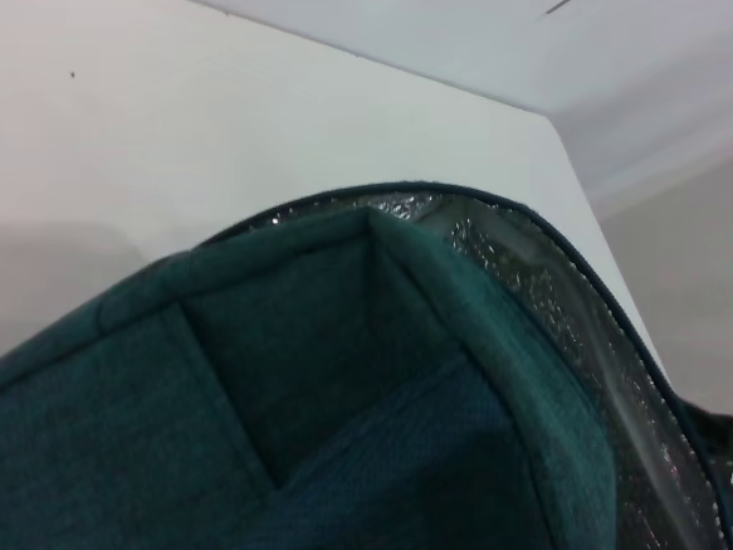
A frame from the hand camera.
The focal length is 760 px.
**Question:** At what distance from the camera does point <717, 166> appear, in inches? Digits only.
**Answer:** 61.6

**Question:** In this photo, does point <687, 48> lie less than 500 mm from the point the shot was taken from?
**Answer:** no

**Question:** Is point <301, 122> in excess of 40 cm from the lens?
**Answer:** yes

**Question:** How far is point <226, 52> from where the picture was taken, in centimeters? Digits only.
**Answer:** 45.8

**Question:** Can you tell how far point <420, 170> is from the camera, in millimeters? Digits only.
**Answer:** 590

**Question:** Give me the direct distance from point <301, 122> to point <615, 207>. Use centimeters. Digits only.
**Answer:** 124.2

